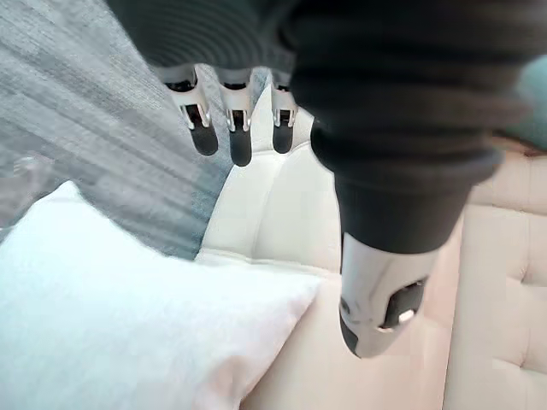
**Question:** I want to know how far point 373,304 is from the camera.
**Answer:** Roughly 6.8 cm.

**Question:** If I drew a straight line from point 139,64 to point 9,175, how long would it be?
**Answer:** They're about 26.4 cm apart.

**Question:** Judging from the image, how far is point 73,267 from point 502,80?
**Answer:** My estimate is 32.7 cm.

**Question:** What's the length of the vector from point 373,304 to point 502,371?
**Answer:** My estimate is 68.4 cm.

